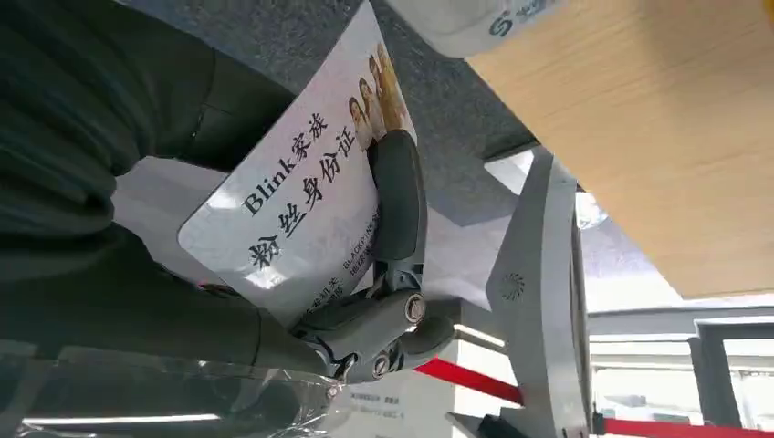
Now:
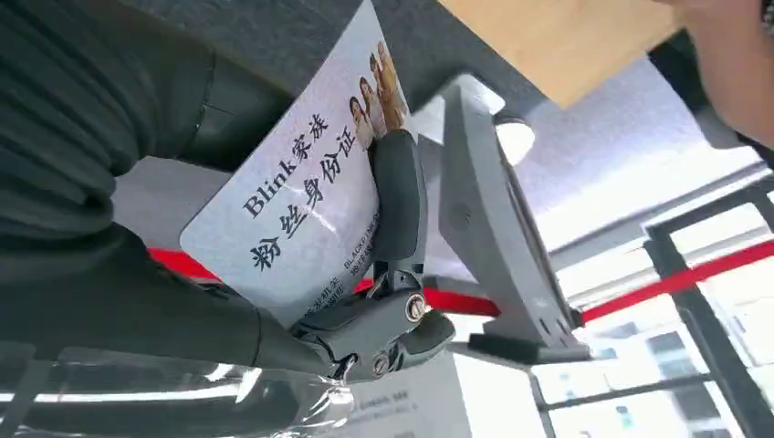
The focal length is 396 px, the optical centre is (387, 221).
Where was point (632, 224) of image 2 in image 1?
[686, 315]
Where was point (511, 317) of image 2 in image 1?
[533, 415]
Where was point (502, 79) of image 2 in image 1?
hidden
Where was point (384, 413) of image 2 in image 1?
[372, 410]
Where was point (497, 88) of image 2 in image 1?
hidden
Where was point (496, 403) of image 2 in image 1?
out of view
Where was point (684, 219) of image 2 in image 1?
[746, 330]
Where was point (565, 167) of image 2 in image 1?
[635, 246]
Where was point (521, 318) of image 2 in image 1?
[544, 421]
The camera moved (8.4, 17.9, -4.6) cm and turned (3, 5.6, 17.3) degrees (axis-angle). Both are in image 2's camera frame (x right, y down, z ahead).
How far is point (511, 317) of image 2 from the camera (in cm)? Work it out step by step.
Match in image 1: (533, 415)
Lens distortion: small
With the camera's turn undone = (533, 415) rotated by (-3, -5.6, -17.3) degrees = (547, 387)
Disparity in y = 387 − 317 = 70 px
Pixels from centre = 387 − 221 = 166 px
Depth = (focal length × move down − pixels from centre × move ahead) / disparity = (396 × 17.9 − 166 × (-4.6)) / 70 = (7088.4 − (-763.6)) / 70 = 7852 / 70 = 112.2 cm
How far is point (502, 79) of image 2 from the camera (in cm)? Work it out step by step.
Match in image 1: hidden, so can't triangulate
Estimated depth ≈ 154.2 cm
